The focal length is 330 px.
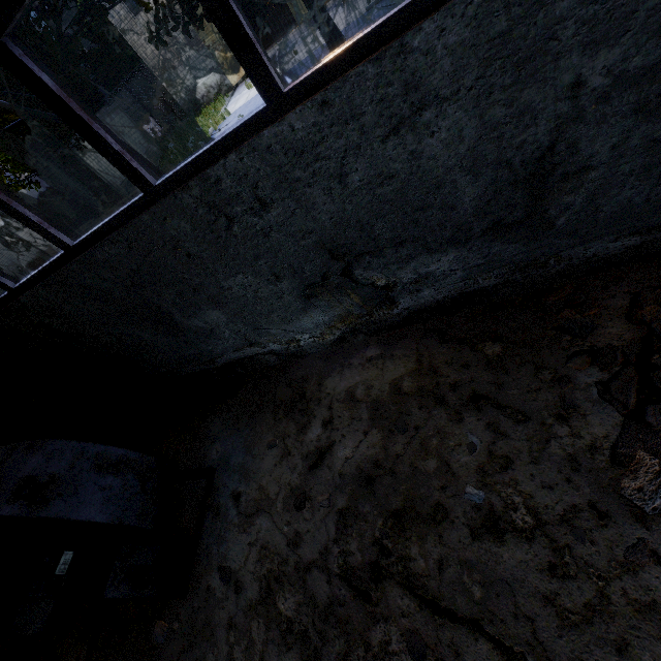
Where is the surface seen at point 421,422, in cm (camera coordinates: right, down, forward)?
(92, 93, 331)

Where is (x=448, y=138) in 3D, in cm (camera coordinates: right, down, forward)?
(82, -132, 228)

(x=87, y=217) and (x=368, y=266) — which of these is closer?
(x=368, y=266)

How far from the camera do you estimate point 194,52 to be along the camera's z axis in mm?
20125

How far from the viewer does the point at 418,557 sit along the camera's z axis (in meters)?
2.72

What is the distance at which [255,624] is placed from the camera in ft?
10.2

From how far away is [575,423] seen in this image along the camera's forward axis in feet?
8.72

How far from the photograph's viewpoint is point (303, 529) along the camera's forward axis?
335cm

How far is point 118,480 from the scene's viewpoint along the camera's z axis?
3.21 metres

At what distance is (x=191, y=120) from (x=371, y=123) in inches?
1046

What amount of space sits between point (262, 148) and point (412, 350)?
255 centimetres

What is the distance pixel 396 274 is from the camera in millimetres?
3332

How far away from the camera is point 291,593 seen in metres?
3.08

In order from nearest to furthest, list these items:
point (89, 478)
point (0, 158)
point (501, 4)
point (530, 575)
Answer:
1. point (501, 4)
2. point (530, 575)
3. point (89, 478)
4. point (0, 158)

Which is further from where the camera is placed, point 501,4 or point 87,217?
point 87,217

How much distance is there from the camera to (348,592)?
112 inches

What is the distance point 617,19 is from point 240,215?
2.64 m

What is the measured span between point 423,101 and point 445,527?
3.17 metres

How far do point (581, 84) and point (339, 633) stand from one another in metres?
4.31

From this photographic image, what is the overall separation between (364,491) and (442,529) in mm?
785

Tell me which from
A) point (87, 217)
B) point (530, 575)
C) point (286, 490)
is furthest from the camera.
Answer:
point (87, 217)

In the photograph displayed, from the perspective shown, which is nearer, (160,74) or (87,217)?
(87,217)

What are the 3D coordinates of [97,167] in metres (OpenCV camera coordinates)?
(-11.74, -8.20, 16.66)
